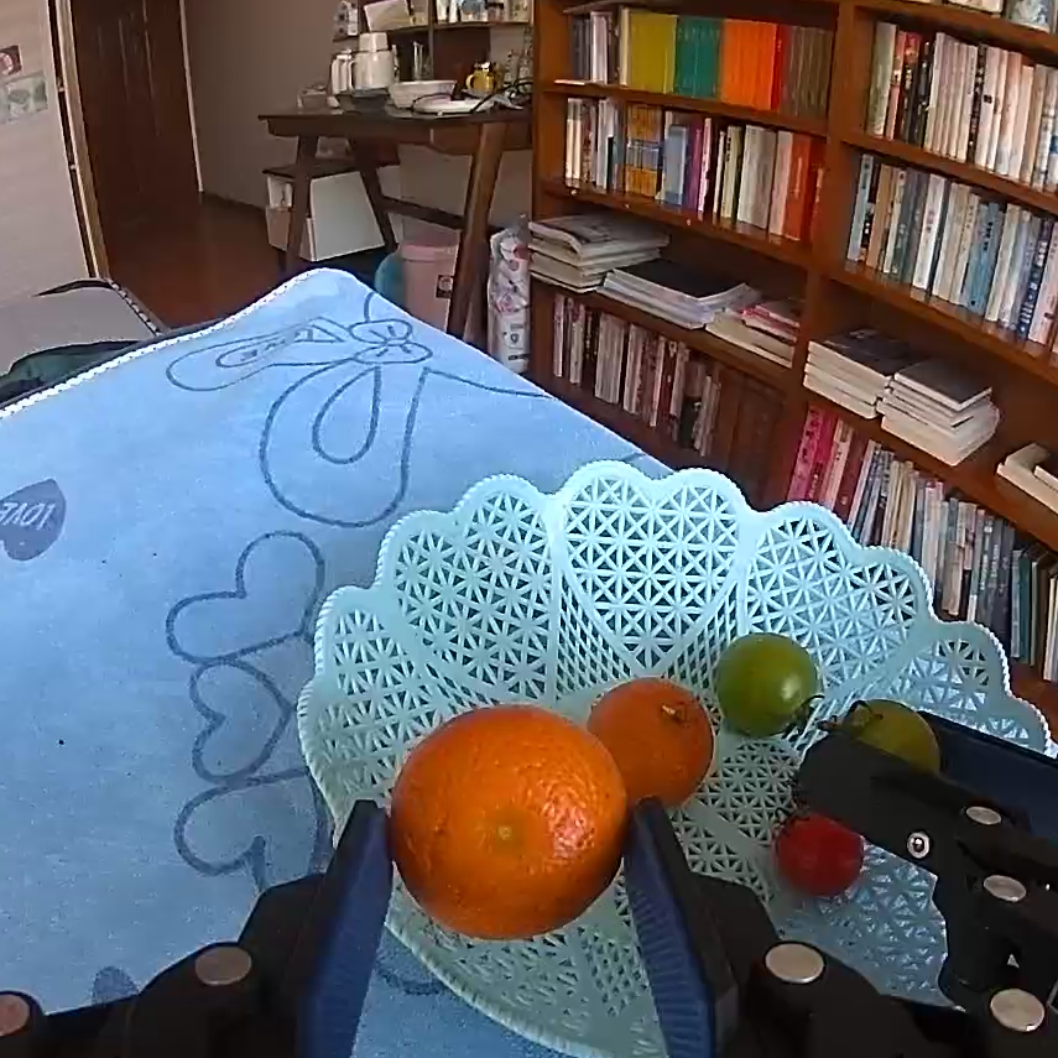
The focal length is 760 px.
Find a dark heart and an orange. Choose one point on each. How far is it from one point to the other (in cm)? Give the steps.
Dark heart: pixel (17, 517), depth ≈ 34.2 cm
Orange: pixel (510, 821), depth ≈ 10.9 cm
Difference across the image ≈ 27.4 cm
Depth difference = 34.2 - 10.9 = 23.3 cm
Distance = sqrt(difference across the image^2 + depth difference^2) = sqrt(27.4^2 + 23.3^2) = 36.0 cm
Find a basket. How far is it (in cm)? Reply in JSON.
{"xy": [640, 564], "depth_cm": 28.1}
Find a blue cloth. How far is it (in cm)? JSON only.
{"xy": [46, 676], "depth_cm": 26.9}
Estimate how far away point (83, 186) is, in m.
2.50
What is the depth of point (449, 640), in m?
0.25
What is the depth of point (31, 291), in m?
2.58
